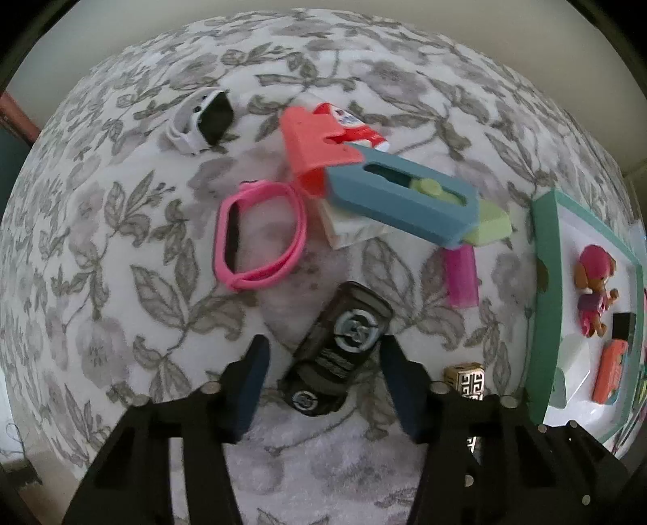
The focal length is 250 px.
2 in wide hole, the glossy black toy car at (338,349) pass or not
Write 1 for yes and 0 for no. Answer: 1
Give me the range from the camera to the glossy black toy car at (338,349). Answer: 10.4 cm
